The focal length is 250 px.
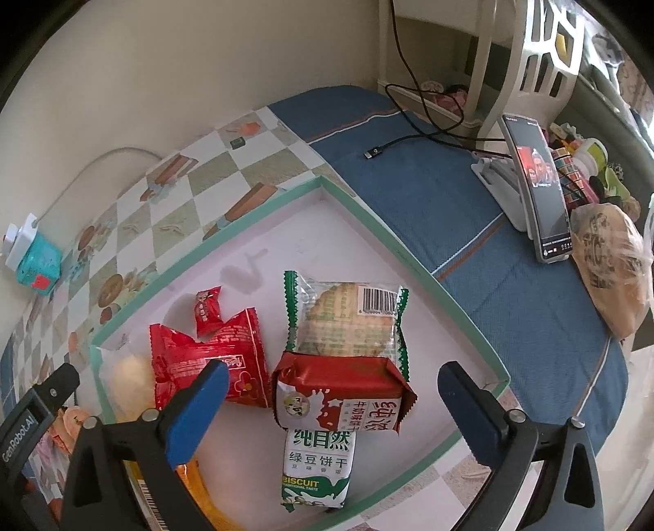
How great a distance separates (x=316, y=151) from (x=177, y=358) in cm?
26.4

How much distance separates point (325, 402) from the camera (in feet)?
0.375

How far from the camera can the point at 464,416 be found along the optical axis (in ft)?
0.247

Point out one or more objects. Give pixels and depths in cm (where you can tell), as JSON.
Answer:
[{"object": "stand", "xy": [502, 186], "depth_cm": 23.2}, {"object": "red-and-white milk biscuit packet", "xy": [343, 396], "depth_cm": 11.3}, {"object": "cable", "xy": [409, 134]}, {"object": "bagged bun", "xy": [612, 264]}]

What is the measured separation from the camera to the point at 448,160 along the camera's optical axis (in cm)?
26.0

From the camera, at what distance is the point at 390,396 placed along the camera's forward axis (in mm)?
114

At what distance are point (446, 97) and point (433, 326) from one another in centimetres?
50.2

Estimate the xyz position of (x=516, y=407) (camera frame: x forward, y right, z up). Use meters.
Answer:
(0.149, 0.153, -0.098)

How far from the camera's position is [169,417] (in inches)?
2.41

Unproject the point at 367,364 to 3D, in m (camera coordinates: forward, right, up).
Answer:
(0.124, 0.018, -0.040)

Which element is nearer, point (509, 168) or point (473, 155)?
point (509, 168)

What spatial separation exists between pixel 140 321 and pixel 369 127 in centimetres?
36.1

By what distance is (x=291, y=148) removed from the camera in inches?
10.88

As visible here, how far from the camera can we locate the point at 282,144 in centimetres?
28.2

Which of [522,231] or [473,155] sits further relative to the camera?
[473,155]

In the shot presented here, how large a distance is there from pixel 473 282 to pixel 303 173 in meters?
0.205

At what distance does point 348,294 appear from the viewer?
0.150 m

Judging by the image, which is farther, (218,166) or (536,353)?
(218,166)
